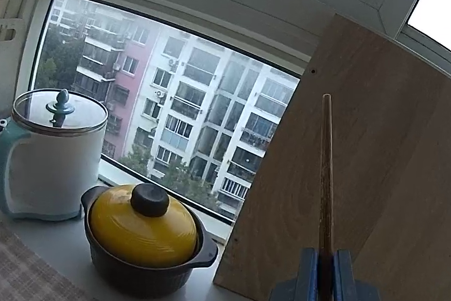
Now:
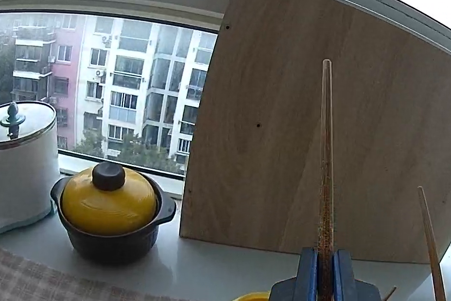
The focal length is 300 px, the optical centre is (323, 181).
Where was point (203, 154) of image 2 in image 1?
[260, 203]
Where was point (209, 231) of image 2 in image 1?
[247, 288]
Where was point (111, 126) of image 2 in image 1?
[160, 148]
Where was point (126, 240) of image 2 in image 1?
[153, 274]
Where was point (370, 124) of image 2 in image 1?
[442, 205]
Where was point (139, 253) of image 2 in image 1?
[164, 291]
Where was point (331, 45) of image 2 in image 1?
[416, 113]
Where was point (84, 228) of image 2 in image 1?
[108, 247]
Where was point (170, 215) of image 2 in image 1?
[209, 260]
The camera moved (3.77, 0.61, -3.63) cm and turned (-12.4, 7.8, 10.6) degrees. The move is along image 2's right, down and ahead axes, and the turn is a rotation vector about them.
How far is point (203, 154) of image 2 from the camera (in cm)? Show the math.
Match in image 1: (260, 203)
Lens distortion: too large to triangulate
Estimated depth ≈ 40.6 cm
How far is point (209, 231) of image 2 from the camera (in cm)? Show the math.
Match in image 1: (247, 288)
Lens distortion: too large to triangulate
Estimated depth ≈ 45.7 cm
